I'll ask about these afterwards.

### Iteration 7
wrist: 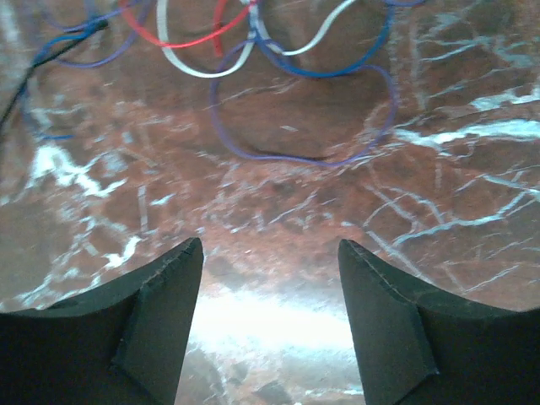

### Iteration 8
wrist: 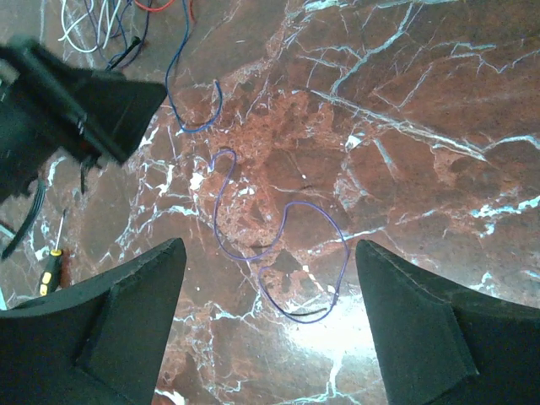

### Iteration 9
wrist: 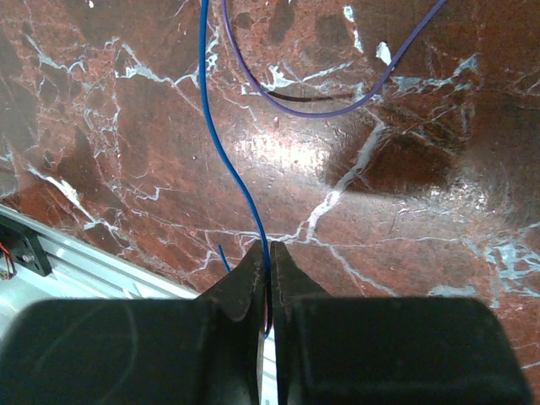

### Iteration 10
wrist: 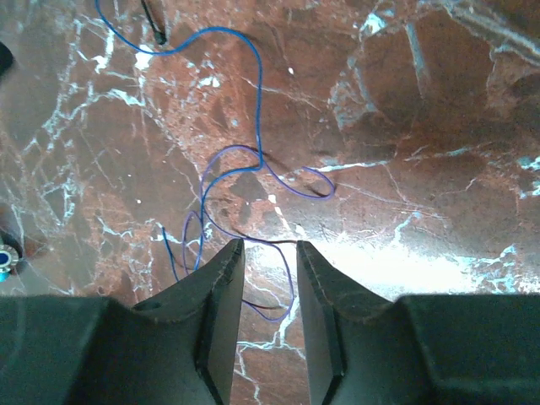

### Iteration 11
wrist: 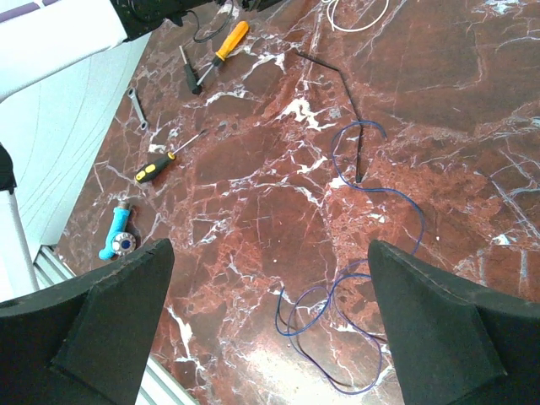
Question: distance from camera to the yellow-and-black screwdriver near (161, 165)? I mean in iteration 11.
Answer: 56.7 centimeters.

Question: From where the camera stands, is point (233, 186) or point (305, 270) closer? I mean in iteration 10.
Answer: Point (305, 270).

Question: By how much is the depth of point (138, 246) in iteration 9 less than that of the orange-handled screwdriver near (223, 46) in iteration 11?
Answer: 27.3 centimeters.

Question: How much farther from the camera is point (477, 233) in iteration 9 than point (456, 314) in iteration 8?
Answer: 7.6 centimeters.

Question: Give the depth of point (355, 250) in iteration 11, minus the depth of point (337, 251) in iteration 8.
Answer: 7.5 centimeters.

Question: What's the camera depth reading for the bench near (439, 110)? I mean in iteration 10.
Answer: 16.8 centimeters.

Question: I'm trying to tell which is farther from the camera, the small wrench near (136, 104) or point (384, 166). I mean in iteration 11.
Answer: The small wrench near (136, 104).

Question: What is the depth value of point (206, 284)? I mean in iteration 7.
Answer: 25.7 centimeters.

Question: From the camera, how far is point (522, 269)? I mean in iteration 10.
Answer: 16.9 centimeters.

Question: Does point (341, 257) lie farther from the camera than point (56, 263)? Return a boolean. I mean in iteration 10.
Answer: False

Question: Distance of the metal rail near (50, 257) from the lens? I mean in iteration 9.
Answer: 38.8 centimeters.

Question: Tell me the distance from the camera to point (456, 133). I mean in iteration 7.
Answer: 19.4 centimeters.

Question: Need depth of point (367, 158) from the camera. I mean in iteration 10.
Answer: 19.2 centimeters.

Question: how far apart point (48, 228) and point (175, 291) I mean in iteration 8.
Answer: 50.0 centimeters.

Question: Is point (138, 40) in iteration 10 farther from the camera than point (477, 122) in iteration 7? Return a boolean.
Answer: True

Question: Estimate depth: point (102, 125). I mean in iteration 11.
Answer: 76.7 centimeters.

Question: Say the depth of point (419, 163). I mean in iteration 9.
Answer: 14.2 centimeters.

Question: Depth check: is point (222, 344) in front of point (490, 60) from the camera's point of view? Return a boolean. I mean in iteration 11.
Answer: False

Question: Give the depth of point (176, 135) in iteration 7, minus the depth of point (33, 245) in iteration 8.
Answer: -32.0 centimeters.

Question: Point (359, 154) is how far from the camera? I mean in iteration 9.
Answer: 15.3 centimeters.

